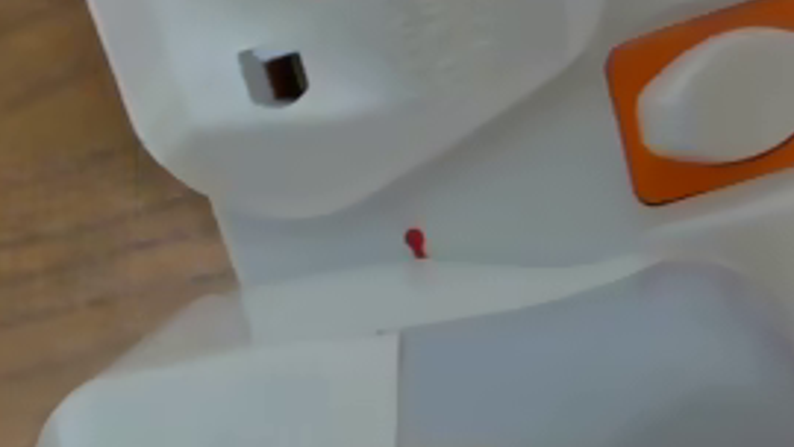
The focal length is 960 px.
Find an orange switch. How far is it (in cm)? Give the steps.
Location: (657, 63)
Edge pixels: (713, 13), (761, 174)
Span in the image = √((761 − 713)² + (174 − 13)²) = 168 px
Physical span ≈ 1.5 cm
Distance from the camera = focal length × physical span / span in the image = 960 × 1.5 / 168 = 8.6 cm
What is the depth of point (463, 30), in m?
0.09
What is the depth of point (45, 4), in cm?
12.8
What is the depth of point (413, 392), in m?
0.07
